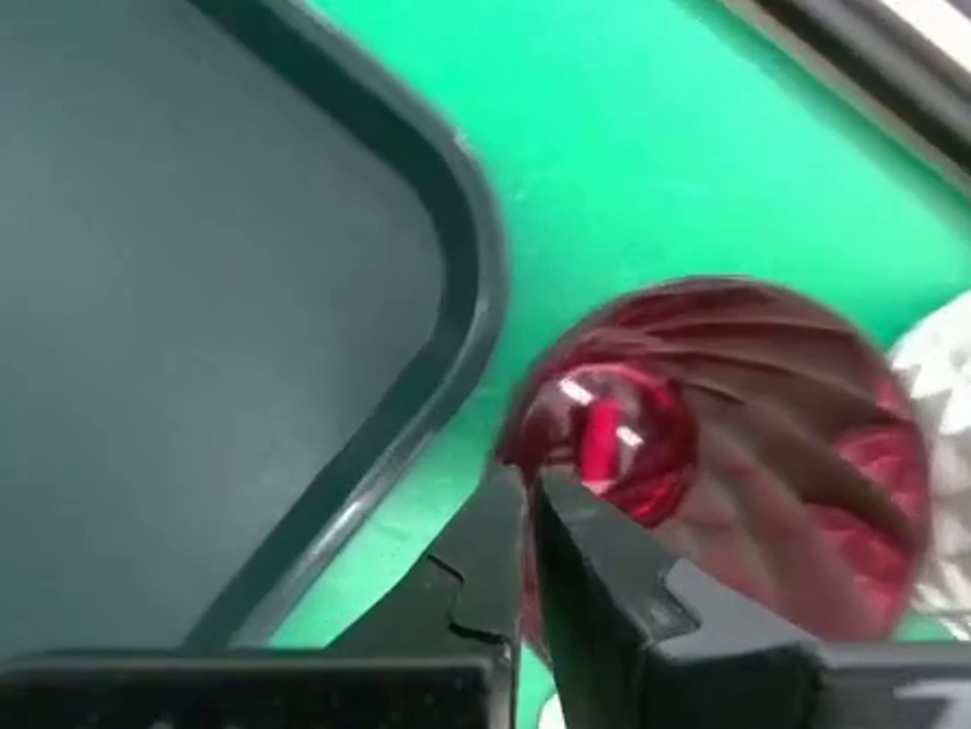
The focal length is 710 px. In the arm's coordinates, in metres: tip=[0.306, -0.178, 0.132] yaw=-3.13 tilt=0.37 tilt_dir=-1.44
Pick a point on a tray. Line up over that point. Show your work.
Tray: pixel (148, 290)
Where the gripper would land: (522, 440)
Offset right in the picture ~ -0.126 m
Offset up in the picture ~ 0.050 m
Picture right, in the arm's axes = (cos(yaw), sin(yaw)) = (cos(-3.13), sin(-3.13)) = (-1.000, -0.012)
Picture up, in the arm's axes = (-sin(yaw), cos(yaw)) = (0.012, -1.000)
Move = offset right * picture right + offset up * picture up = -0.126 * (-1.000, -0.012) + 0.050 * (0.012, -1.000) = (0.127, -0.048) m
Target = tip + move = (0.306, -0.178) + (0.127, -0.048) = (0.433, -0.226) m
Length of the move = sqrt(0.127**2 + (-0.048)**2) = 0.136 m
Already lined up (within 0.02 m)? 0.136 >= 0.02, so no
